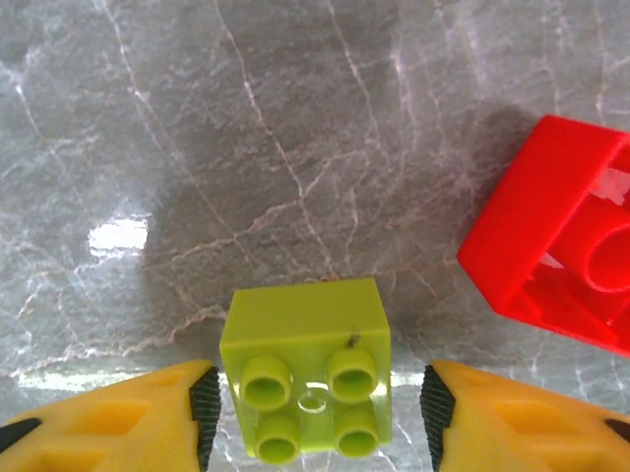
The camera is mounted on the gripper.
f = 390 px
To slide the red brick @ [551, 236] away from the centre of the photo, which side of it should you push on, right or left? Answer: left
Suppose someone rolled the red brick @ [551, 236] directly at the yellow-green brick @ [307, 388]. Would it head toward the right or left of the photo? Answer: left
